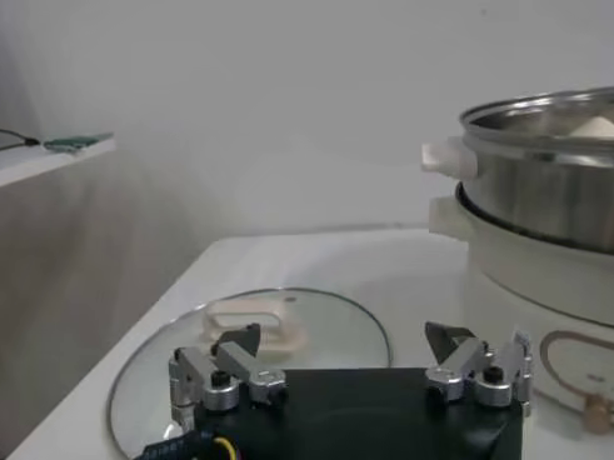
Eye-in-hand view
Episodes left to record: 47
Query: Judging by depth only, is the spot at column 85, row 186 nearer to the viewer than the spot at column 347, row 148? True or false?
Result: False.
Query: What's the depth to the cover at column 295, row 329? A rough figure will do.
Result: ~421 mm.
Query: Find the distance between the spot at column 20, row 209 and the camera. A rough figure will do.
Result: ~839 mm.
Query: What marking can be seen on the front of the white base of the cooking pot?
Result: a rounded brownish outline
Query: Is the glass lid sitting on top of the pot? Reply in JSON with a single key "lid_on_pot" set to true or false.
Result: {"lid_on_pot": false}
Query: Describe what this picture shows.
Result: A robot gripper faces a white table holding a clear glass lid with a pale handle and a white and metal electric steamer pot.
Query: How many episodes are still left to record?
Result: 47 episodes
Query: Now find how far the cover at column 295, row 329 is from the spot at column 199, row 274. A rough figure will do.
Result: ~269 mm.
